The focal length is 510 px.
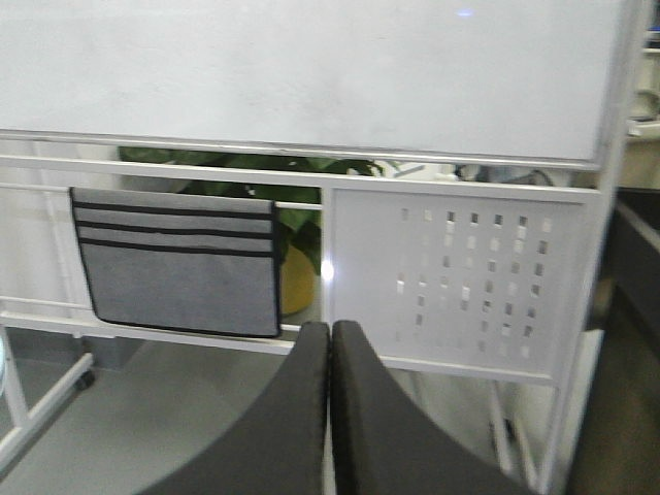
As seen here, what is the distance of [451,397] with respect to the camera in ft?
4.923

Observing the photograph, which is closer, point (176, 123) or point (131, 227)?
point (176, 123)

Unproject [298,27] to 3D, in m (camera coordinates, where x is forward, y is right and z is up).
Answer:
(0.807, -0.045, 0.321)

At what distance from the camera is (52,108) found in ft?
3.018

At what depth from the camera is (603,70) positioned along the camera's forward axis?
0.762 metres

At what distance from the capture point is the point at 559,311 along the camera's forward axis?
90.6 cm

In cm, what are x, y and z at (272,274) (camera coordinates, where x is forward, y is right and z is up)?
(95.9, -10.3, -8.2)

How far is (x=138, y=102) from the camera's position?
0.887 metres

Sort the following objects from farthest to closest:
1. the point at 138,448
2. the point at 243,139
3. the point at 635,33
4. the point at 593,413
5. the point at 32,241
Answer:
the point at 138,448
the point at 32,241
the point at 593,413
the point at 243,139
the point at 635,33

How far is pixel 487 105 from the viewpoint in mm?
802

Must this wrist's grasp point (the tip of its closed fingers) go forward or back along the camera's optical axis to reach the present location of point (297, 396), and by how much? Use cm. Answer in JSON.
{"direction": "back", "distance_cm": 3.7}

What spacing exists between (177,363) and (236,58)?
111.2cm

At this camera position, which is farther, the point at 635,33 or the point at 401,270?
the point at 401,270

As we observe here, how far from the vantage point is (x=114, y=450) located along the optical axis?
1304mm

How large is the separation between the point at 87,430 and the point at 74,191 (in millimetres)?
737

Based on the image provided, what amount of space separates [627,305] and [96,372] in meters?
1.441

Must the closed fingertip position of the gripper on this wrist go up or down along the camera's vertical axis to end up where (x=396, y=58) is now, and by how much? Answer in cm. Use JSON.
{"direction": "up", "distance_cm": 30.0}

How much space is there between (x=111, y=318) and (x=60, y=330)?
13.0 cm

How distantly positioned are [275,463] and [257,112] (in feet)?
2.744

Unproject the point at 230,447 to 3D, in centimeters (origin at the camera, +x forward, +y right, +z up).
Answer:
(6.9, -1.3, -2.9)

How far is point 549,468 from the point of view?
40.01 inches

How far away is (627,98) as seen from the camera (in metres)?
0.747

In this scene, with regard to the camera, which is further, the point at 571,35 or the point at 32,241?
the point at 32,241

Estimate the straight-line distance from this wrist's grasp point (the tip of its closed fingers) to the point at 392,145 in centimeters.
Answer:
75.4

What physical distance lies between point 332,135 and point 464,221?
0.268m

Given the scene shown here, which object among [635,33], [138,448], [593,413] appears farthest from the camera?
[138,448]

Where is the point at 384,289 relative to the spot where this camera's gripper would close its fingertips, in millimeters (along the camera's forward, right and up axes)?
(828, 105, -78)
